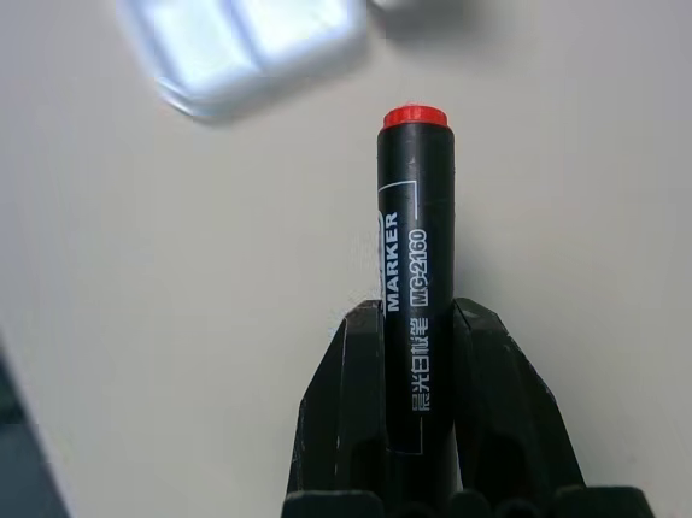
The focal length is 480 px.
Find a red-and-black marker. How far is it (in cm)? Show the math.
Position in the image: (416, 169)
Endpoints: (415, 105), (415, 486)
Apparent span = 486 - 105 = 381 px
True span ≈ 8.6 cm
Distance = focal length * true span / apparent span = 480 * 8.6 / 381 = 10.8 cm
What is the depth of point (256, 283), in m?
0.193
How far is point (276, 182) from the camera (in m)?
0.198
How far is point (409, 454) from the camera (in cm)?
10.7
